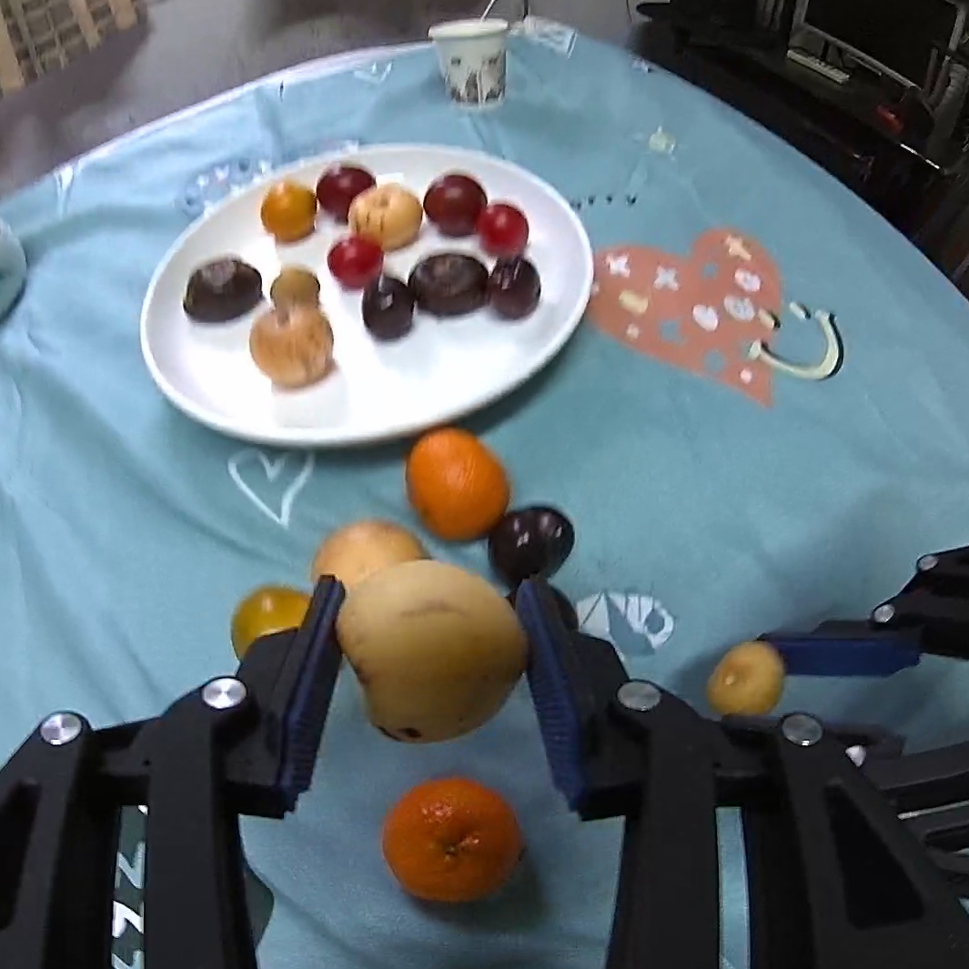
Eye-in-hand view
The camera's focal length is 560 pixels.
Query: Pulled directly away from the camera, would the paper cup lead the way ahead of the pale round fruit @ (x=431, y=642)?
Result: yes
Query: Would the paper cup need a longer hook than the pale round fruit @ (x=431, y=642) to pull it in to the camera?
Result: yes
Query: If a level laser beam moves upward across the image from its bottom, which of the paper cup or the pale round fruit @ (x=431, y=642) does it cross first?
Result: the pale round fruit
